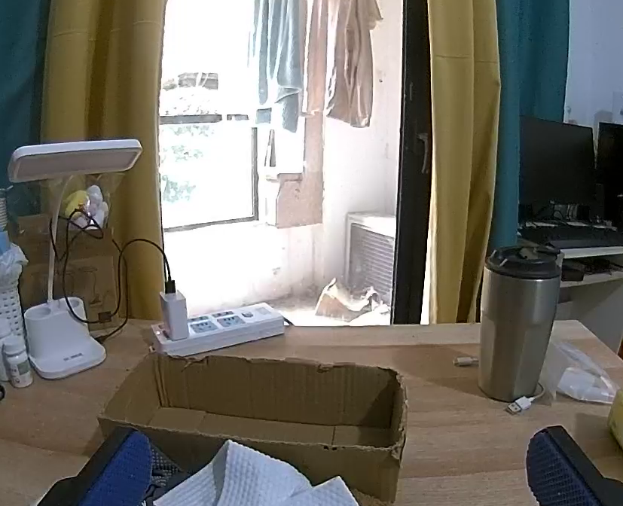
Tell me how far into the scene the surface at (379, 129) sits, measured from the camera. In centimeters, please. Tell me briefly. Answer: The distance from the camera to the surface at (379, 129) is 184.1 centimeters.
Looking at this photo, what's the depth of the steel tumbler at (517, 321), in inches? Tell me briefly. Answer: The steel tumbler at (517, 321) lies at roughly 17.7 inches from the camera.
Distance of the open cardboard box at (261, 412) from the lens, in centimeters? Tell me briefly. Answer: The open cardboard box at (261, 412) lies at roughly 45.6 centimeters from the camera.
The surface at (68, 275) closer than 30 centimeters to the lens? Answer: No.
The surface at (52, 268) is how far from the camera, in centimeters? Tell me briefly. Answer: The surface at (52, 268) appears at a camera distance of 56.6 centimeters.
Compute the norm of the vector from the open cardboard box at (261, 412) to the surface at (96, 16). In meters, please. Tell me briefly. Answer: Going straight from the open cardboard box at (261, 412) to the surface at (96, 16) covers 0.714 meters.
